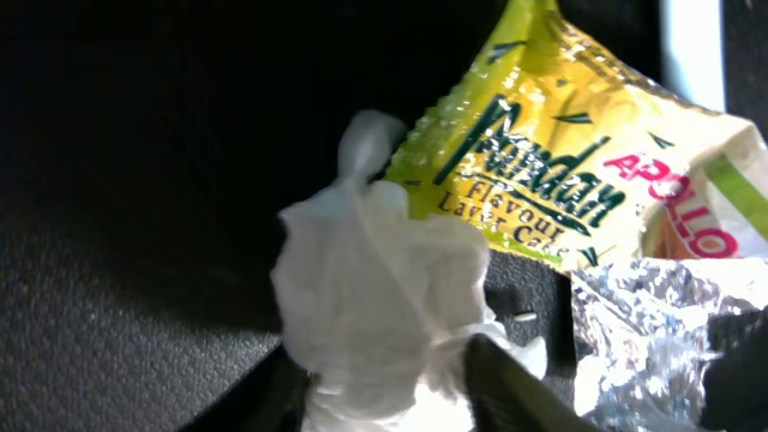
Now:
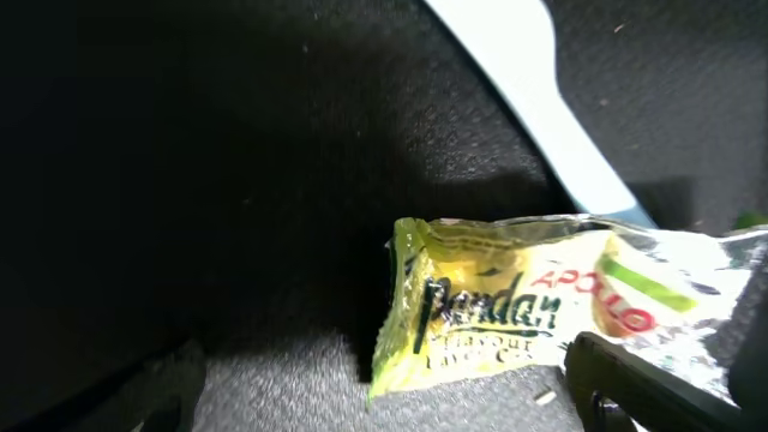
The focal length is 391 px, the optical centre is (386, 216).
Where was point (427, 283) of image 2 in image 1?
[497, 99]
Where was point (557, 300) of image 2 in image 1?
[620, 196]
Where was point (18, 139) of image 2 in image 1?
out of view
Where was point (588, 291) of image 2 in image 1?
[663, 198]
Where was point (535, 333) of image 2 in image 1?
[573, 224]
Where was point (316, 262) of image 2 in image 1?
[371, 26]
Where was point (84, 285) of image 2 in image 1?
out of view
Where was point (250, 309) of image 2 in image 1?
[271, 49]
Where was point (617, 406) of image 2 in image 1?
on the gripper
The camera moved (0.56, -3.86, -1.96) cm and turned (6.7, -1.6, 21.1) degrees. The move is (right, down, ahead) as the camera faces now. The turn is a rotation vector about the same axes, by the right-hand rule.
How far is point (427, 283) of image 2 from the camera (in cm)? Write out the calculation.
Same point in image 1: (497, 99)
Lens distortion: small
Without the rotation = (497, 99) rotated by (-6.7, 1.6, -21.1) degrees = (465, 113)
Disparity in y = 113 - 283 = -170 px
Pixels from centre = 113 - 216 = -103 px
Depth = (focal length * move down - pixels from centre * move ahead) / disparity = (391 * (-3.86) - (-103) * (-1.96)) / (-170) = (-1509.26 - 201.88) / (-170) = -1711.14 / (-170) = 10.1 cm
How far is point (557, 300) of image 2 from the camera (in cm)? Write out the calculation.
Same point in image 1: (620, 196)
Lens distortion: small
Without the rotation = (620, 196) rotated by (-6.7, 1.6, -21.1) degrees = (617, 155)
Disparity in y = 155 - 300 = -145 px
Pixels from centre = 155 - 216 = -61 px
Depth = (focal length * move down - pixels from centre * move ahead) / disparity = (391 * (-3.86) - (-61) * (-1.96)) / (-145) = (-1509.26 - 119.56) / (-145) = -1628.82 / (-145) = 11.2 cm
